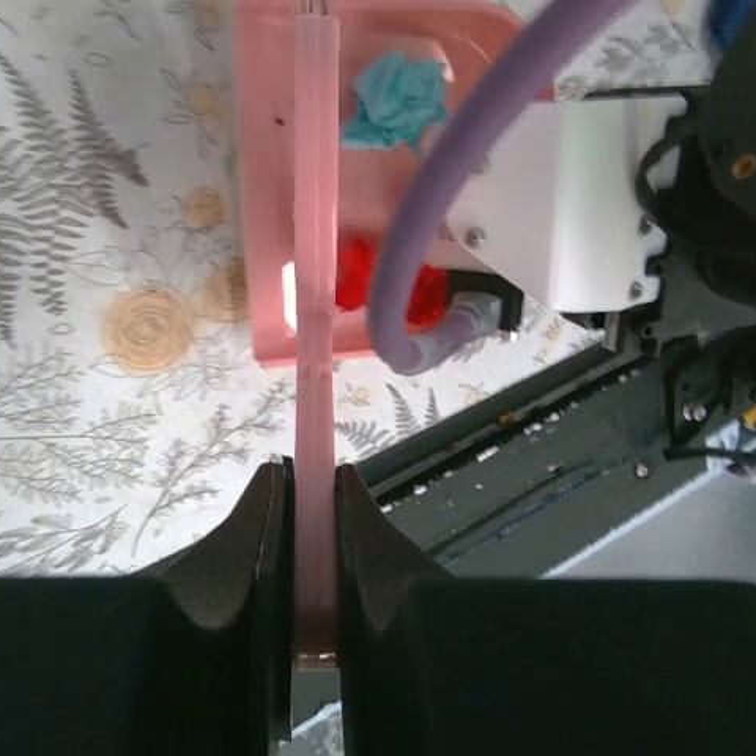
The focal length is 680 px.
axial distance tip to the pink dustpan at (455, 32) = 0.214 metres
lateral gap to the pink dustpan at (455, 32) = 0.058 metres to the right
